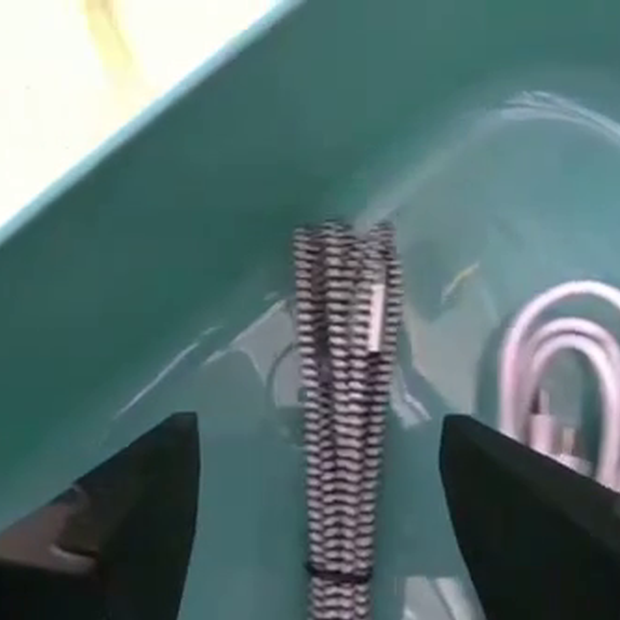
(1) tool tip to the teal bin at (x=531, y=127), in tool frame
Solution: Right by 59 millimeters, up by 54 millimeters and forward by 80 millimeters
